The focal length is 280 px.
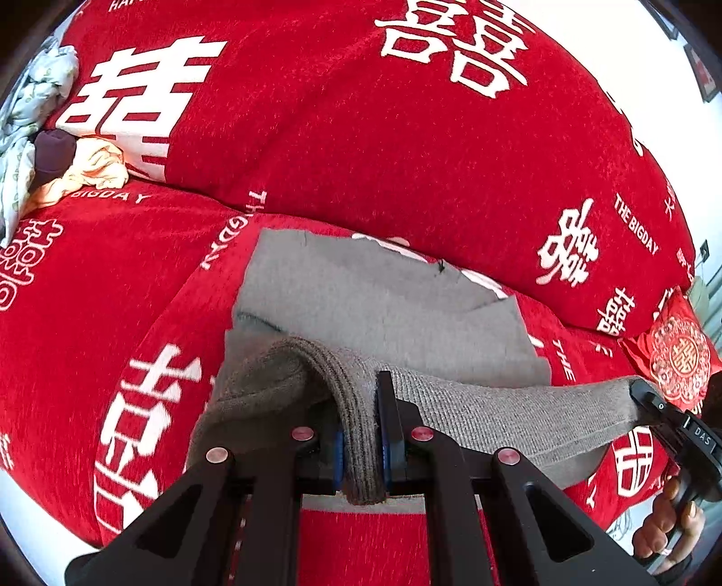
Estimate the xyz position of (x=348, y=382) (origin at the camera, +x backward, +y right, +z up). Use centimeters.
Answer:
(-10.2, -0.6, -2.8)

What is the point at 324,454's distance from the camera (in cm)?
7.4

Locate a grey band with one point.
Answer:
(518, 419)

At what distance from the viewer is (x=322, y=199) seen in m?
0.405

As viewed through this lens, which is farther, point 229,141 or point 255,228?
point 255,228

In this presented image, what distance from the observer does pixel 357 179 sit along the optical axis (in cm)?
37.8

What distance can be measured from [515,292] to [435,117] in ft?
1.260

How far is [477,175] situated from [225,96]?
407 millimetres

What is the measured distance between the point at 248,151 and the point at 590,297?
775 millimetres

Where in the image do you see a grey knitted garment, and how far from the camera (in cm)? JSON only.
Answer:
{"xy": [361, 293], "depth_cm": 33.3}

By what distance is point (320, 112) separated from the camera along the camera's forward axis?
0.322 m

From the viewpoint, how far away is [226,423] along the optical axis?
0.119 metres

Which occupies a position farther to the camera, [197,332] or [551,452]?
[197,332]

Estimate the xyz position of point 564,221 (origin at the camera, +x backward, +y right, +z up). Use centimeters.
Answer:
(-40.8, 38.1, 16.3)

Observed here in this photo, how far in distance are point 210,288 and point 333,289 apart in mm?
147

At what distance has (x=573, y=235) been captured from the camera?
1.390 ft

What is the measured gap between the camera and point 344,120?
1.076ft

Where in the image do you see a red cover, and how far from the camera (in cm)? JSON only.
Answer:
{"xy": [361, 149], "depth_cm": 35.0}

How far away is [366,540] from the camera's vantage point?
16.3cm

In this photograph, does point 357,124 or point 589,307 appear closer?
point 357,124
